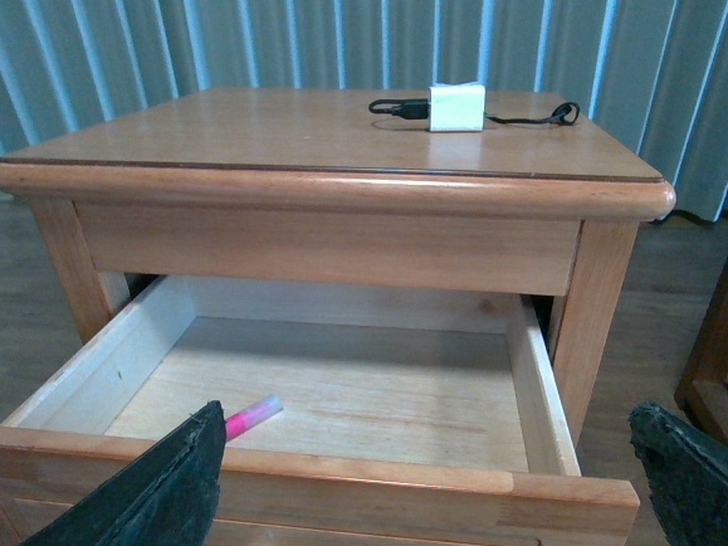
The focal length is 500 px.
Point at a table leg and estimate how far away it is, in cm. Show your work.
Location: (585, 315)
Edges: (554, 317), (607, 332)
Size in pixels = sqrt((607 - 554)^2 + (332 - 317)^2) = 55 px
Actual size: about 4.3 cm
Depth = focal length * actual size / size in pixels = 500 * 4.3 / 55 = 39.1 cm
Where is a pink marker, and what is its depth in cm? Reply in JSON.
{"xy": [255, 414], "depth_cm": 41.1}
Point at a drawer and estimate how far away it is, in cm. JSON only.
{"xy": [414, 468], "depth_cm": 24.1}
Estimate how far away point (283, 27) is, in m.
1.517
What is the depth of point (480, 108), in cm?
44.1
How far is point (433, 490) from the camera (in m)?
0.233
